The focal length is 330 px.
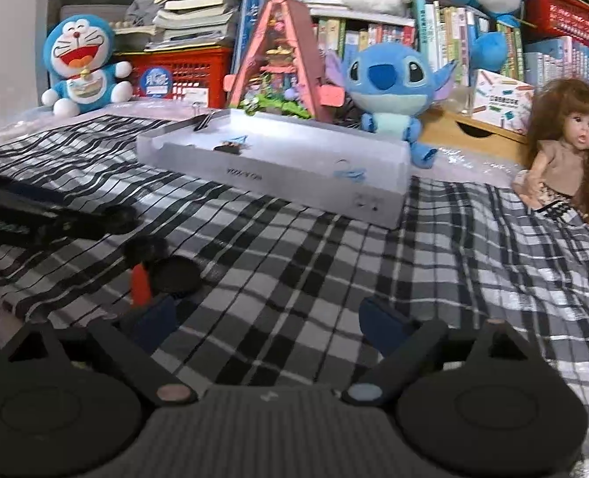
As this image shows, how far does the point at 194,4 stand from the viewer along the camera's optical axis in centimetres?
52.5

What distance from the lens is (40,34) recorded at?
0.46 meters

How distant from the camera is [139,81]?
0.67 m

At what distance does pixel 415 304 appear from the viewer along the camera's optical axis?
20.4 cm

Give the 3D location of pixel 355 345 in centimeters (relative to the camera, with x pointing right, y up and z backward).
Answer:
(3.5, -6.0, -17.5)

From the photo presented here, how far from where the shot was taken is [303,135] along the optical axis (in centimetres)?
49.2

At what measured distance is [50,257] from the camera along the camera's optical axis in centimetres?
19.3

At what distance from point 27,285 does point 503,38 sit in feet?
2.40

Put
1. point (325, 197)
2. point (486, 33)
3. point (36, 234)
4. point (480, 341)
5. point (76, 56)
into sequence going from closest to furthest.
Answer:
point (480, 341), point (36, 234), point (325, 197), point (486, 33), point (76, 56)

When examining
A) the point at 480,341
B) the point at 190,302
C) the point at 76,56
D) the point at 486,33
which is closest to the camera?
the point at 480,341

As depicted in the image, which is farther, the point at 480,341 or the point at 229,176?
the point at 229,176

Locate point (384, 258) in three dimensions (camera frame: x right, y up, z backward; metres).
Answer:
(0.070, -0.016, -0.248)

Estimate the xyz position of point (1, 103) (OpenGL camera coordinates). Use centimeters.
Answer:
(-61.1, 27.8, -43.3)

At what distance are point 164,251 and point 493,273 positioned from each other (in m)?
0.26

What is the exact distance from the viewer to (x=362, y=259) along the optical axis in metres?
0.24

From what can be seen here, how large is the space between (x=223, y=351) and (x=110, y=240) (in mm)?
137

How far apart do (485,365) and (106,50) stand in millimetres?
814

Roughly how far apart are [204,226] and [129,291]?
8.8 centimetres

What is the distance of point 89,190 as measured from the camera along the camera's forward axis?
11.31 inches

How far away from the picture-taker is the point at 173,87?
650 millimetres

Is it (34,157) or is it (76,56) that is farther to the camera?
(76,56)

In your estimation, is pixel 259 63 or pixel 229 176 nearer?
pixel 229 176

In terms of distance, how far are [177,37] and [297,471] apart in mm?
752
